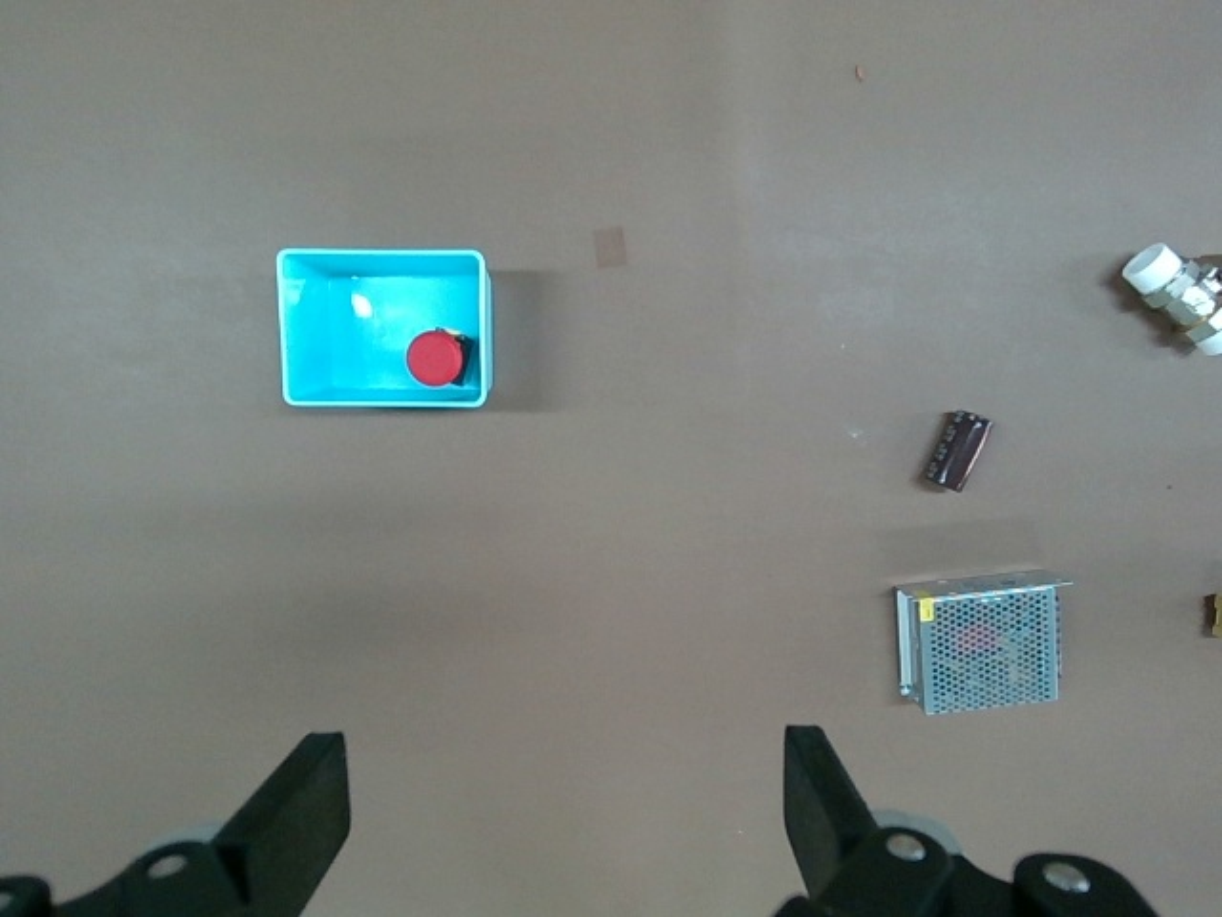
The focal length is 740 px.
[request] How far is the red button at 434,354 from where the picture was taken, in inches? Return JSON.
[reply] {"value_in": 20}
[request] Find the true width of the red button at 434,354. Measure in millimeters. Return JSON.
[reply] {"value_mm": 39}
